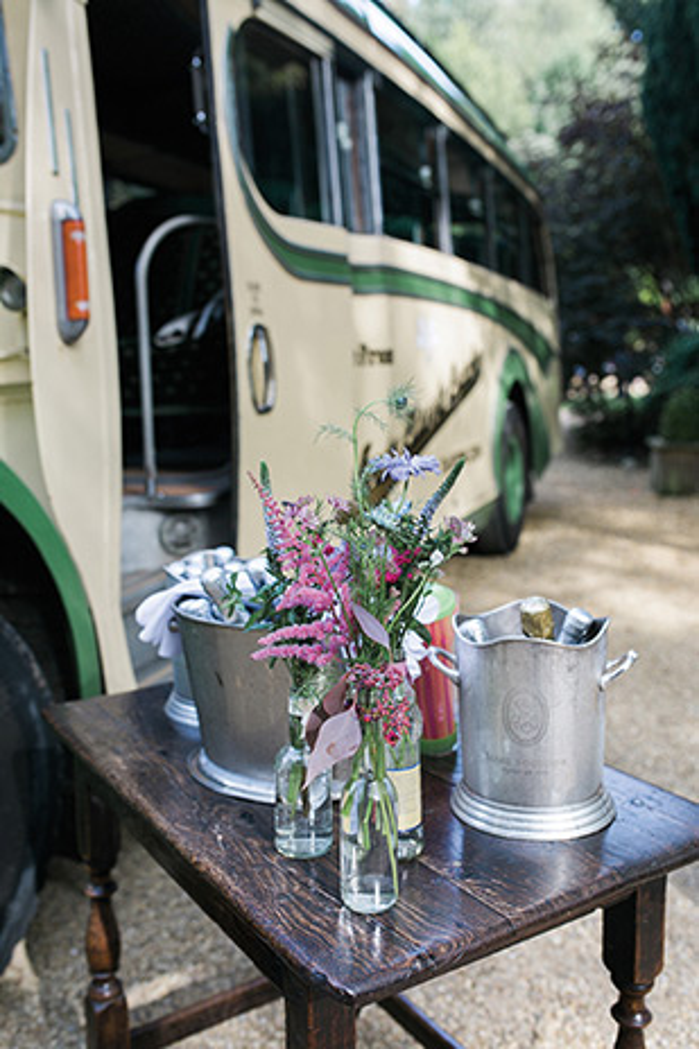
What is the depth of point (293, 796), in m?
1.38
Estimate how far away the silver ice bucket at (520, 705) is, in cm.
138.5
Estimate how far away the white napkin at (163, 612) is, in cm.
178.4
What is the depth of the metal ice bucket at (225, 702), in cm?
151.8
